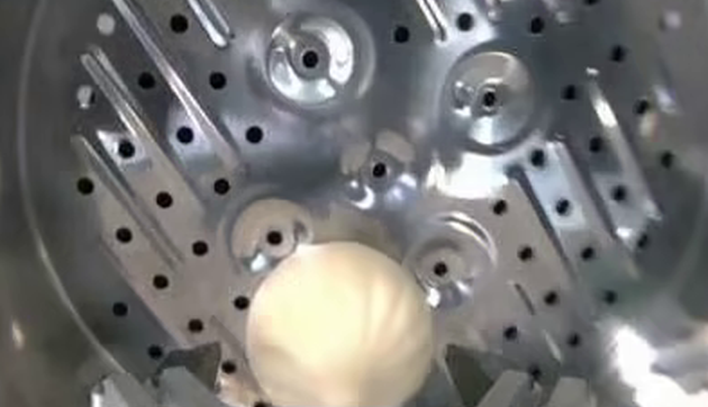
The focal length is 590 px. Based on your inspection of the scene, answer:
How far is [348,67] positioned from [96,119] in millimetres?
100

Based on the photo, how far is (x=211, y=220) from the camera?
0.239 metres

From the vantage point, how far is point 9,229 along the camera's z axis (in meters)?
0.206

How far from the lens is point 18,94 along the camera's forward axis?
0.659 ft

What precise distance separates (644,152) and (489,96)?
0.070 metres

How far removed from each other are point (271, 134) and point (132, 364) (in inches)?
4.71

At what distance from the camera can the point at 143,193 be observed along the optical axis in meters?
0.233

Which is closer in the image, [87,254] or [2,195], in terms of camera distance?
[2,195]

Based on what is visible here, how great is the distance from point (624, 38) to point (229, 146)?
161 millimetres

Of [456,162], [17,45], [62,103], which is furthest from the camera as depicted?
[456,162]

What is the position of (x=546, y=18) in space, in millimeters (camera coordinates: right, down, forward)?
(74, -71, 235)

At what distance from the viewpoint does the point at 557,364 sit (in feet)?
0.911

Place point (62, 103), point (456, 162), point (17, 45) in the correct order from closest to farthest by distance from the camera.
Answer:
point (17, 45)
point (62, 103)
point (456, 162)

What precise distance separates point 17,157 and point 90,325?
0.075 meters

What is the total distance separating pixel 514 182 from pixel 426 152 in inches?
1.58

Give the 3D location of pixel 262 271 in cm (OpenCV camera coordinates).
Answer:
(-3.9, 2.9, 24.7)

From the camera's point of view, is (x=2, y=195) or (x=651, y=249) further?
(x=651, y=249)

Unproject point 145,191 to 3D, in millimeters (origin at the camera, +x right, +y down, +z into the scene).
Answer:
(-85, -5, 233)

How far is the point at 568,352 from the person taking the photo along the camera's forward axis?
0.905ft

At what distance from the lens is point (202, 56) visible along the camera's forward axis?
22.3 centimetres

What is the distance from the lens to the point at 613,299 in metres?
0.272

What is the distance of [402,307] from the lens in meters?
0.226

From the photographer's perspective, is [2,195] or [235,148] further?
[235,148]
